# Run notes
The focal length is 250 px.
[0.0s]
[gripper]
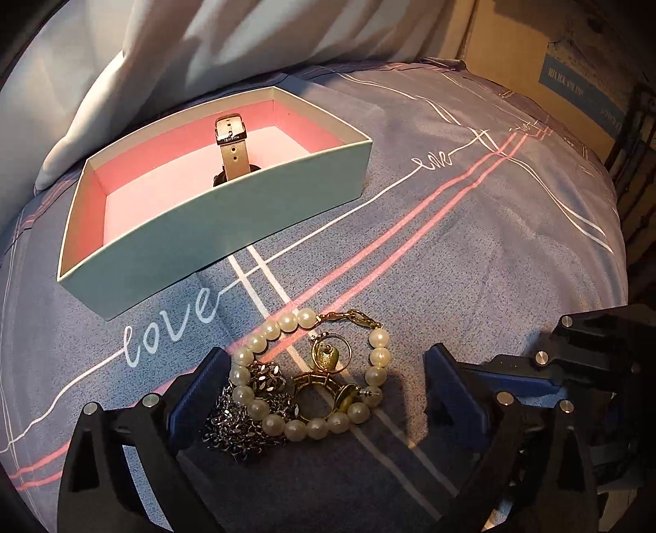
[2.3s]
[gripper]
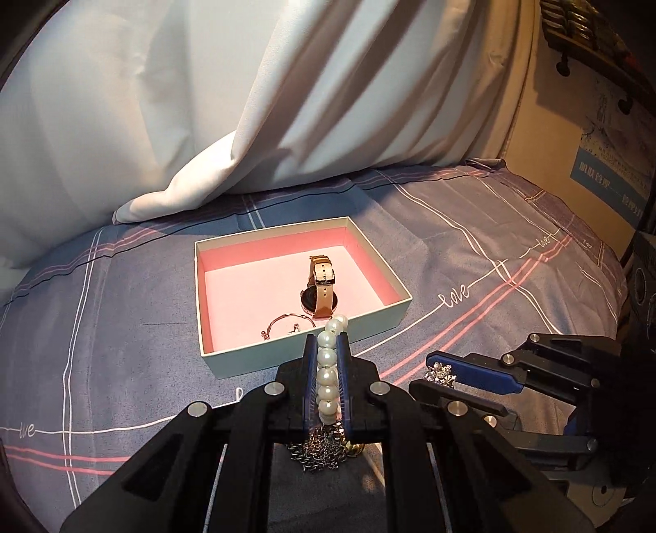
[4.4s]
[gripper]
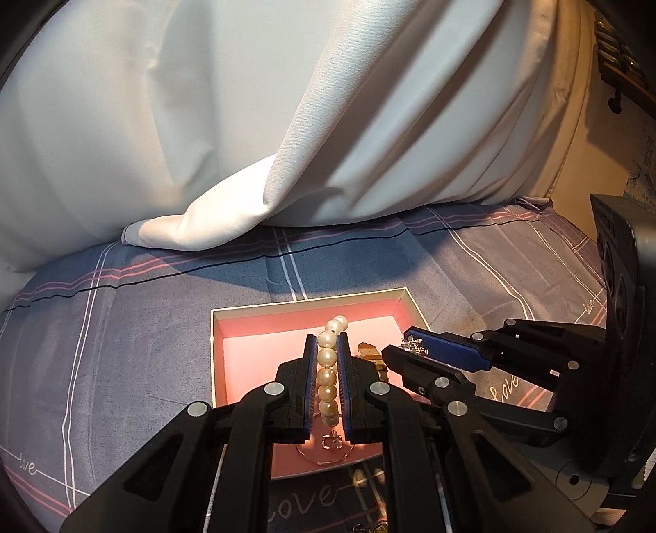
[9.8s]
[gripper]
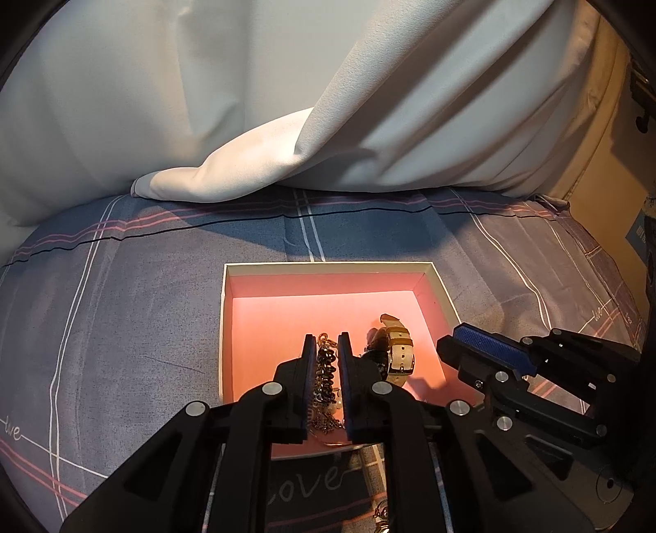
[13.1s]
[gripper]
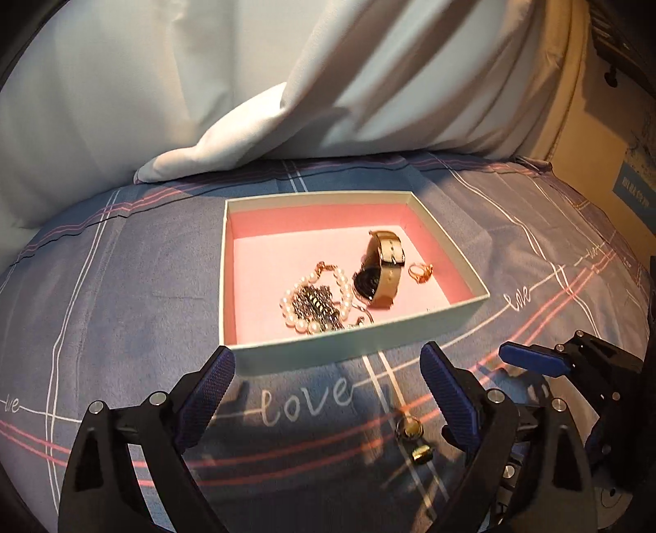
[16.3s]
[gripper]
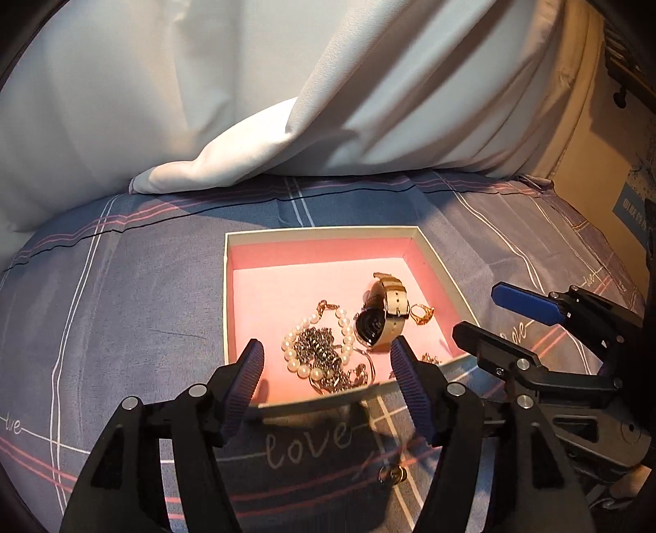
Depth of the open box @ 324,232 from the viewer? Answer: 234mm
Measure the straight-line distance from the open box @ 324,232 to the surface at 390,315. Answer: 102mm
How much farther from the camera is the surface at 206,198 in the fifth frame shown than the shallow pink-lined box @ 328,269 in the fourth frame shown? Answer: 76mm
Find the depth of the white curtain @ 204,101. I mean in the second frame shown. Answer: 252mm
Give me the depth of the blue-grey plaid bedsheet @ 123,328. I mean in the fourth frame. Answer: 185mm
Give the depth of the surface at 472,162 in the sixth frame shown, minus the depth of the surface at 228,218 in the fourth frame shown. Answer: 140mm
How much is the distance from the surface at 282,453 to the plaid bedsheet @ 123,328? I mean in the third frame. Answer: 234mm
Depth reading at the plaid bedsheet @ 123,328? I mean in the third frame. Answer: 227mm
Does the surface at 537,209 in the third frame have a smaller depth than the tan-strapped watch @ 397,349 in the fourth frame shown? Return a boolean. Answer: false
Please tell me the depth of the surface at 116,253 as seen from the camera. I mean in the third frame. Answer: 303mm
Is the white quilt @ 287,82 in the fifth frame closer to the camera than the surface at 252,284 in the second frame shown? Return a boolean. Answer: true
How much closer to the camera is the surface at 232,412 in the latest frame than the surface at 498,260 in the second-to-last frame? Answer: 182mm
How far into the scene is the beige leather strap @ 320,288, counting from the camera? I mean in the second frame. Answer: 239mm
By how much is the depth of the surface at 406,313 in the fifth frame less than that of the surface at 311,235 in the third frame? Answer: 157mm
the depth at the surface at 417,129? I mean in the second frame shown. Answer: 443mm
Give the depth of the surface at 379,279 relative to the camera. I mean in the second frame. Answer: 287mm
